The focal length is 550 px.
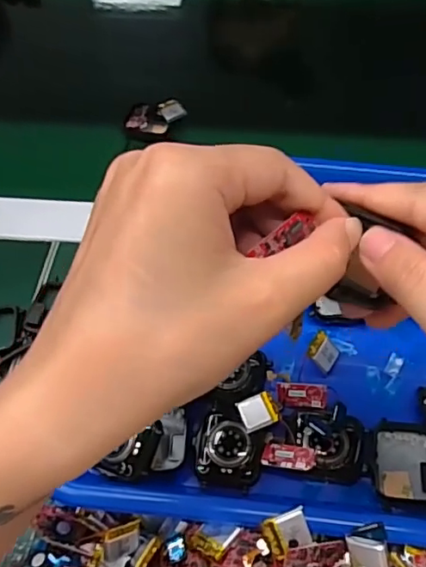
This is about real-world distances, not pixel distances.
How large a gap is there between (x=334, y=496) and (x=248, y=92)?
94.0 cm

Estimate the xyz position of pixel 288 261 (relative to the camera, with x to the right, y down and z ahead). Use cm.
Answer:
(2.4, -0.7, 17.1)

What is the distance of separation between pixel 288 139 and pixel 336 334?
82.3 centimetres

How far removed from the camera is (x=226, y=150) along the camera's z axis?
16.3 centimetres

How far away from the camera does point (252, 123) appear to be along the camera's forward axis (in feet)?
3.660

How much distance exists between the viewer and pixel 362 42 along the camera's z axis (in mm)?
1174

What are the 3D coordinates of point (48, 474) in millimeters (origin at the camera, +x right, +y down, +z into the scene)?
(-47, 55, 161)

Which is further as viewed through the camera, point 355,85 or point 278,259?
point 355,85

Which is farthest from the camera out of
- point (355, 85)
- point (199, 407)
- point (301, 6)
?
point (355, 85)

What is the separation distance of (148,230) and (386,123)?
125.6cm

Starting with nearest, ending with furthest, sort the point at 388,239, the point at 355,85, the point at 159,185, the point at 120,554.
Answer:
the point at 159,185, the point at 388,239, the point at 120,554, the point at 355,85

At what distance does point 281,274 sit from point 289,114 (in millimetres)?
1031

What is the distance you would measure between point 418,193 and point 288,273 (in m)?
0.056

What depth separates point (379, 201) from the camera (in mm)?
194

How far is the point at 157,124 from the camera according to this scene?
1.570 feet

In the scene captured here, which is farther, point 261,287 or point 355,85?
point 355,85

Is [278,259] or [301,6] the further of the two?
[301,6]

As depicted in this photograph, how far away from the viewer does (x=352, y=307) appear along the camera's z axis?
222 millimetres

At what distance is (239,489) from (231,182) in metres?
0.193

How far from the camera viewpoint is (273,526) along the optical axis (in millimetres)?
256

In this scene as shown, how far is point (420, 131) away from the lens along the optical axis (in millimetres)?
1291

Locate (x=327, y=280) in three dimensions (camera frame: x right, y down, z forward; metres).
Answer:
(0.037, -0.001, 0.177)

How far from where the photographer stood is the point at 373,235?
195 mm
